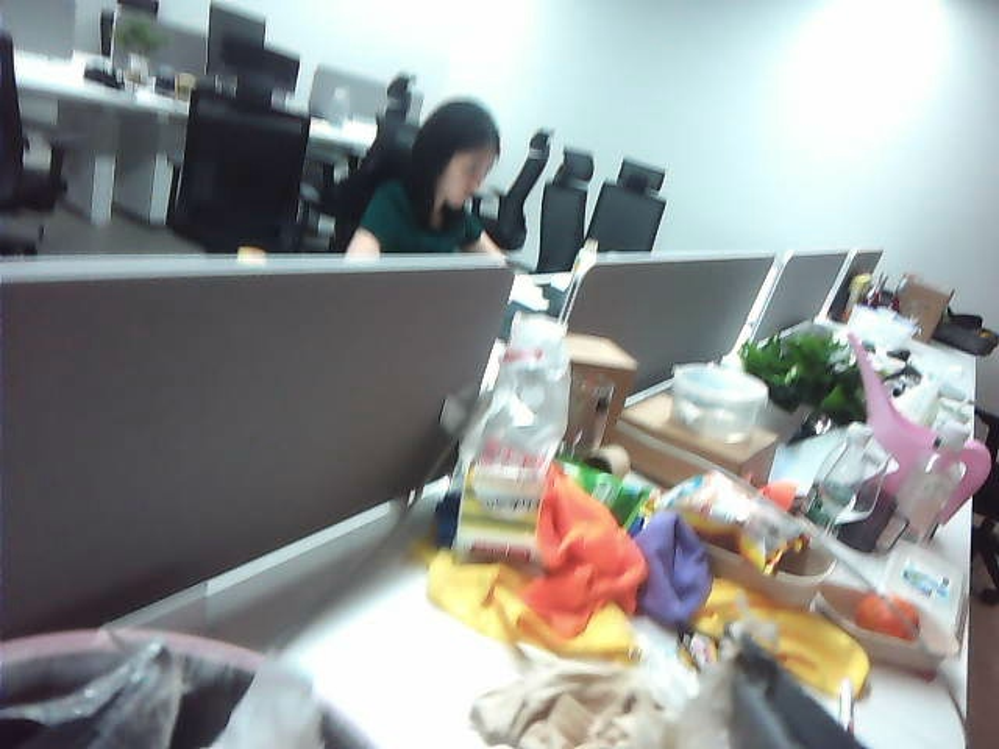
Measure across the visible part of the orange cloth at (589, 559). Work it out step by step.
Actual size: about 15.4 cm
Edges: (574, 635), (601, 505)
Apparent size = sqrt((601 - 574)^2 + (635 - 505)^2) = 133 px
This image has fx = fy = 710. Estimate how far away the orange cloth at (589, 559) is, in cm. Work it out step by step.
Distance from the camera = focal length * actual size / apparent size = 710 * 15.4 / 133 = 82.2 cm
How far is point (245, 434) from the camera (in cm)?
64.2
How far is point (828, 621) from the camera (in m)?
0.89
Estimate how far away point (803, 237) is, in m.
4.07
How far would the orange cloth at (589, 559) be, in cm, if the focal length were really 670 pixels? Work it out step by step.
Distance from the camera = focal length * actual size / apparent size = 670 * 15.4 / 133 = 77.6 cm
